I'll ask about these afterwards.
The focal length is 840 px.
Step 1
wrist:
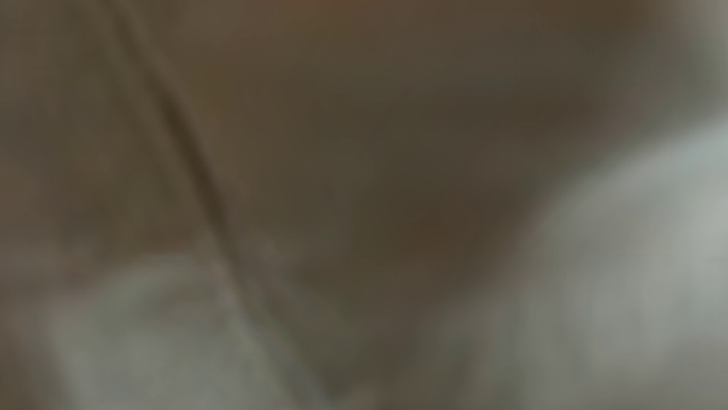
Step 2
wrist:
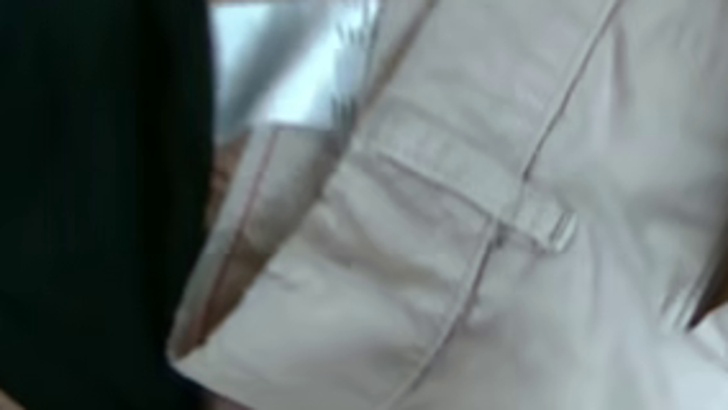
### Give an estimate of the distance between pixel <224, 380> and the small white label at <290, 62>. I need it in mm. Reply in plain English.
~83 millimeters

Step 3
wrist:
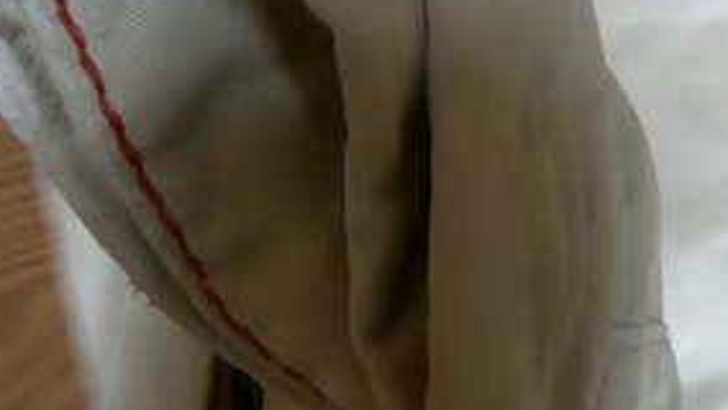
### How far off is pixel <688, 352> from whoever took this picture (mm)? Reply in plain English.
Its depth is about 275 millimeters.

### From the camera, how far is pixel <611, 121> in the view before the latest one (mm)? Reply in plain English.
Estimated at 218 millimeters.

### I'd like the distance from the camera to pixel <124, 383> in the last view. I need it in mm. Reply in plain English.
Somewhere near 305 millimeters.

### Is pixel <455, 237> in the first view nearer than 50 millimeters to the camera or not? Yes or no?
No

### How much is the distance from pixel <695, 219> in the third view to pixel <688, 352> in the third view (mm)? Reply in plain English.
roughly 47 millimeters

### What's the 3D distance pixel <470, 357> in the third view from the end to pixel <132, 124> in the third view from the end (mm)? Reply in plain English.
Around 42 millimeters, point to point.

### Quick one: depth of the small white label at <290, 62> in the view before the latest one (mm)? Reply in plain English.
I'd say 221 millimeters.

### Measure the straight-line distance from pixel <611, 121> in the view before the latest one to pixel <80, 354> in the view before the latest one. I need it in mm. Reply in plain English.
They're about 145 millimeters apart.

